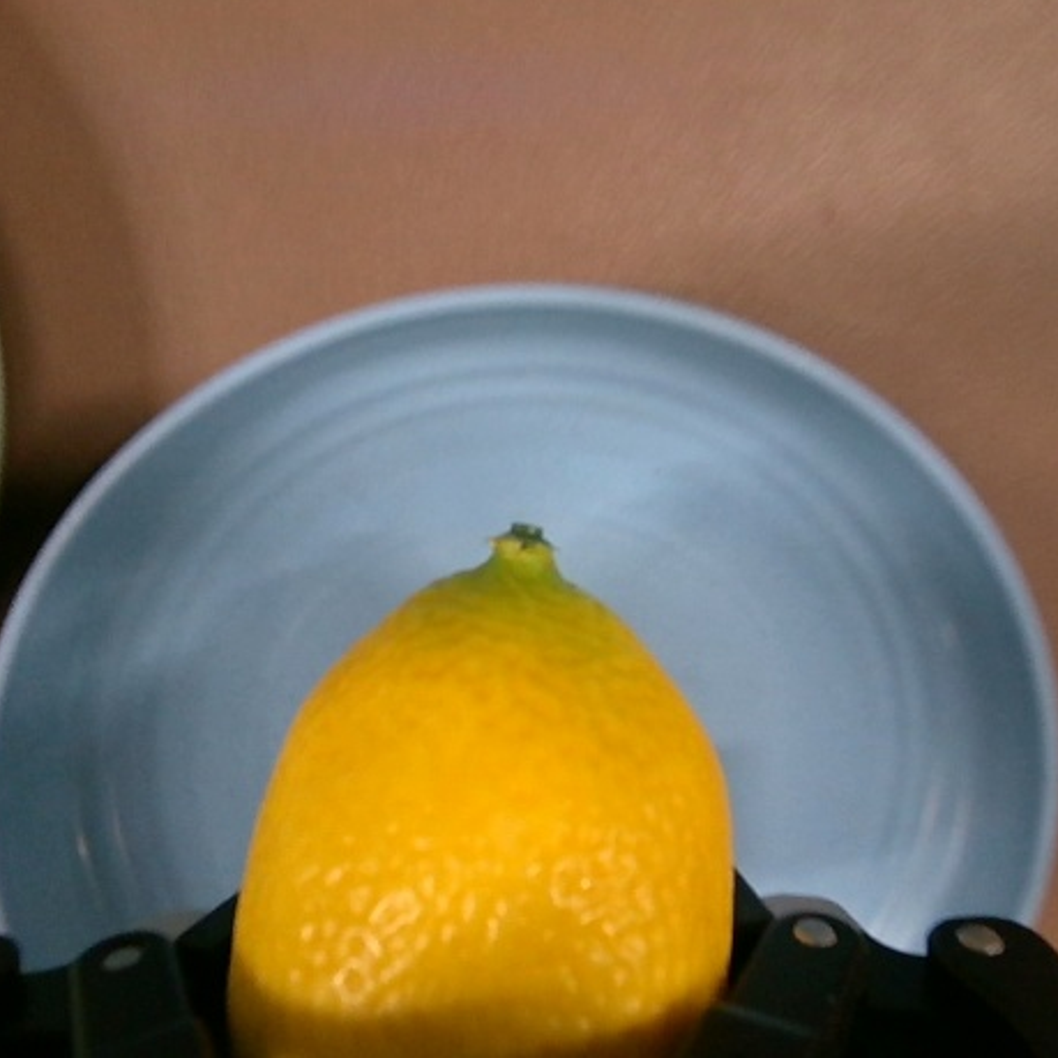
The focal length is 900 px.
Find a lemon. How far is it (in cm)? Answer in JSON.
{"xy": [487, 867], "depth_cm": 8.5}
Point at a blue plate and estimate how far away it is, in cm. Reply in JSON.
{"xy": [817, 575], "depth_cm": 16.7}
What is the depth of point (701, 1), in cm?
15.8
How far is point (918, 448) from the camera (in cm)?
14.9
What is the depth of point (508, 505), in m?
0.16
